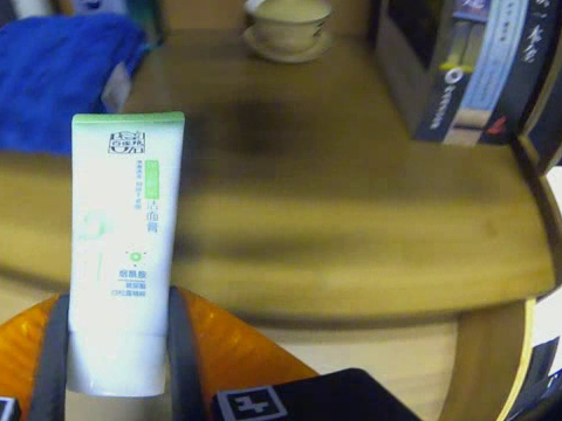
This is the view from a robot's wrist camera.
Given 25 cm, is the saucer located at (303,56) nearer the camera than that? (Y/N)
N.
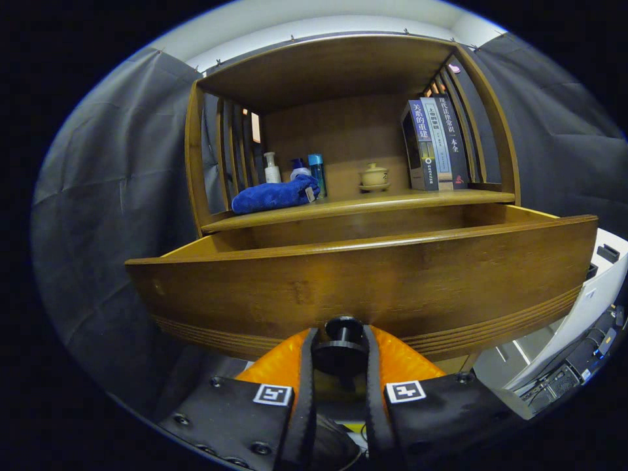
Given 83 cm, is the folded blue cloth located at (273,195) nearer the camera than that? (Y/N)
Y.
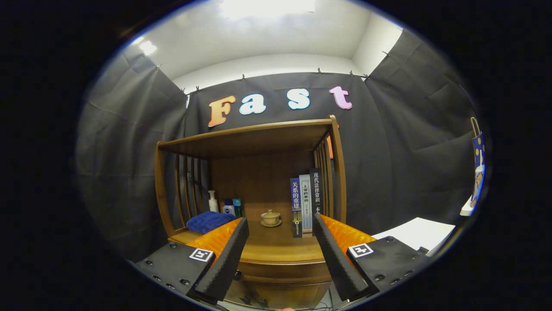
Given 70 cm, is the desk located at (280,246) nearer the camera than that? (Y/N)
Y.
